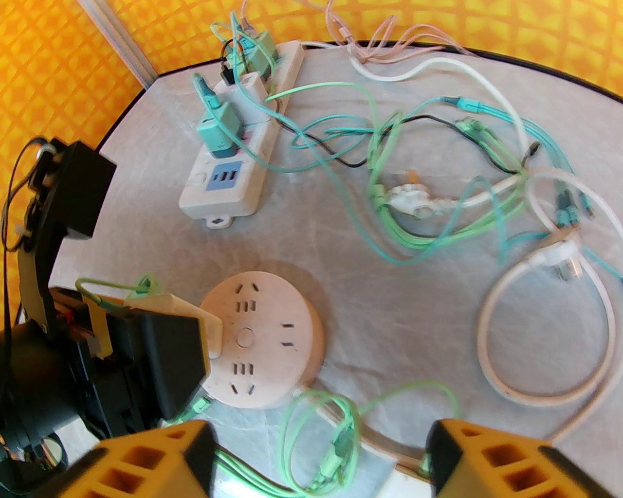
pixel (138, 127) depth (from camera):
48.5 centimeters.
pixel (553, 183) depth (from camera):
22.6 centimeters.
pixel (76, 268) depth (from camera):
37.7 centimeters.
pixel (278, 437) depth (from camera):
21.4 centimeters.
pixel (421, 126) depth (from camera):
29.3 centimeters.
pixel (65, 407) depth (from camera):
10.4 centimeters.
